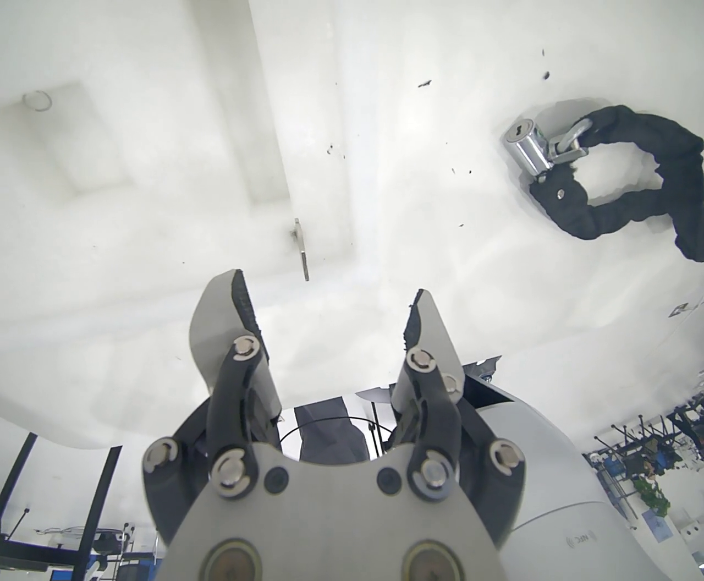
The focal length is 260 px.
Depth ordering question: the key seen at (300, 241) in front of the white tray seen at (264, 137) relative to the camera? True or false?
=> false
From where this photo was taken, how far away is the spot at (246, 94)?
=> 12cm
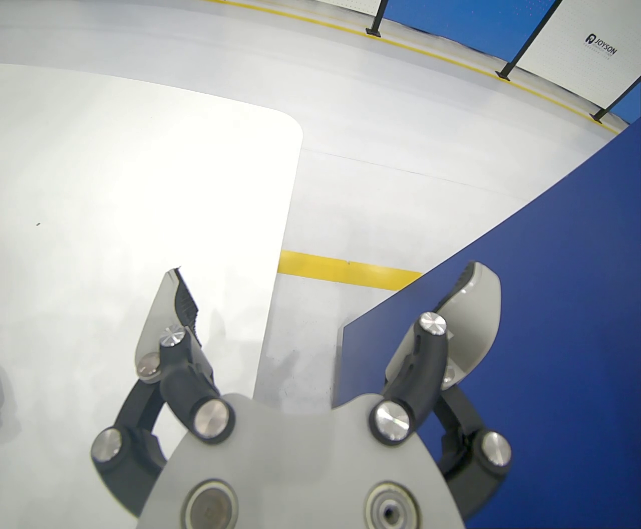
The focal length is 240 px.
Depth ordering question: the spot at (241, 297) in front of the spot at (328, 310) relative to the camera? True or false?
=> true
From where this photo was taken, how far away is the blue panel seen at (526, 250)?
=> 21cm
